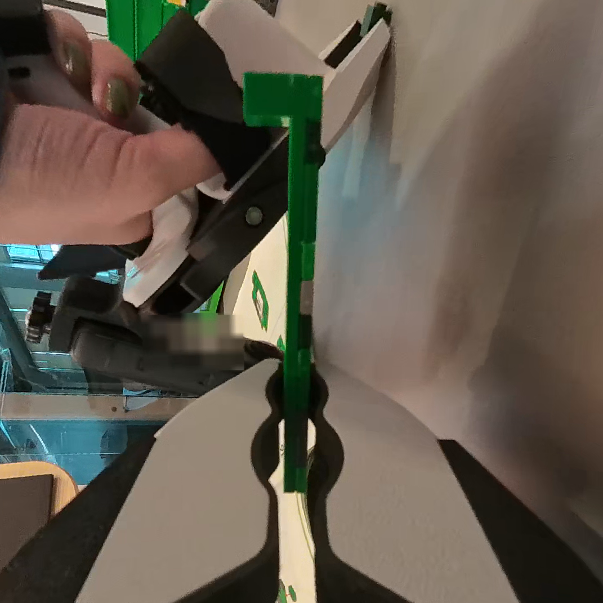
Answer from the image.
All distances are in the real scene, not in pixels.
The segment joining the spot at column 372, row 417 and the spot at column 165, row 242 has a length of 128 millimetres.
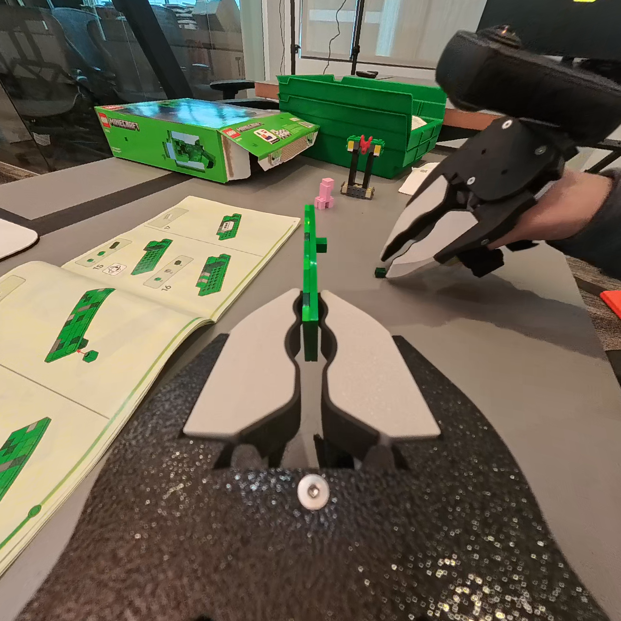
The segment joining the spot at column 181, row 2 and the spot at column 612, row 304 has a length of 4991 millimetres.
